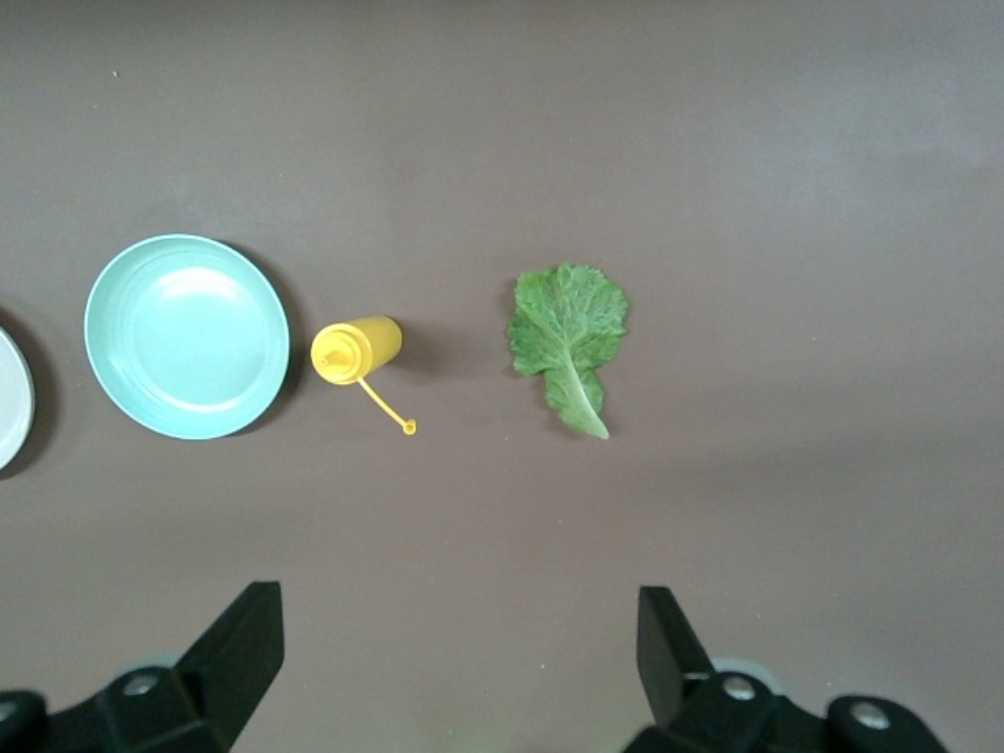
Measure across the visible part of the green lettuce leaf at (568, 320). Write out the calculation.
Real size: about 14.0 cm
Edge pixels: (554, 408), (577, 265)
Apparent size = sqrt((577 - 554)^2 + (408 - 265)^2) = 145 px
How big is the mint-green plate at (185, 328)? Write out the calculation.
Real size: about 19.9 cm
Edge pixels: (85, 337), (289, 337)
Apparent size = 289 - 85 = 204 px
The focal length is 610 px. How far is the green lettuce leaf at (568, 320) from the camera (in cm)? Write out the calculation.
Distance from the camera = focal length * real size / apparent size = 610 * 14.0 / 145 = 58.9 cm
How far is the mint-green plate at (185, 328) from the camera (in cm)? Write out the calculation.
Distance from the camera = focal length * real size / apparent size = 610 * 19.9 / 204 = 59.5 cm
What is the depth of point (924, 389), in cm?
60.9
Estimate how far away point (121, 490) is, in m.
0.64
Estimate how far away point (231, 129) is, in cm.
57.3
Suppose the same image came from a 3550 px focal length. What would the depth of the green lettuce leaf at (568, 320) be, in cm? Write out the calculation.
Distance from the camera = focal length * real size / apparent size = 3550 * 14.0 / 145 = 342.8 cm
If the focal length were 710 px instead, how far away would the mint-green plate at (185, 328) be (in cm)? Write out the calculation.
Distance from the camera = focal length * real size / apparent size = 710 * 19.9 / 204 = 69.3 cm
